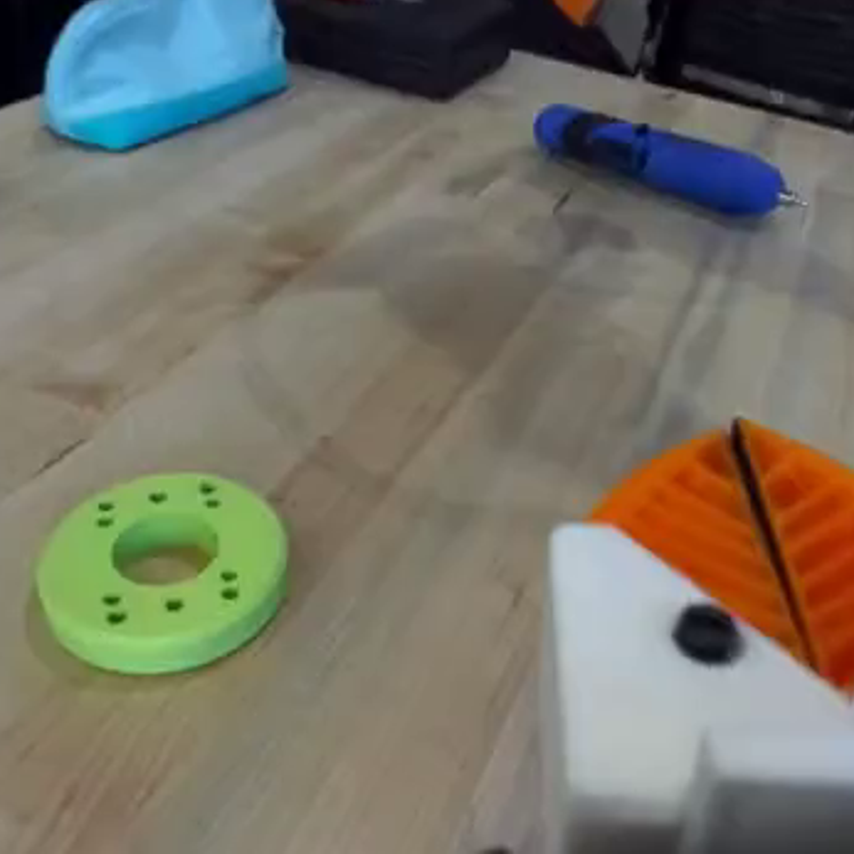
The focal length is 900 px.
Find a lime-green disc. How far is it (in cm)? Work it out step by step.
Pixel: (136, 628)
Edge pixels: (38, 573), (285, 573)
Apparent size = 285 - 38 = 247 px
Actual size ≈ 8.6 cm
Distance from the camera = focal length * actual size / apparent size = 900 * 8.6 / 247 = 31.3 cm
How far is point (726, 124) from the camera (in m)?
0.866
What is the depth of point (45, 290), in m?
0.498
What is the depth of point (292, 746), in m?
0.302
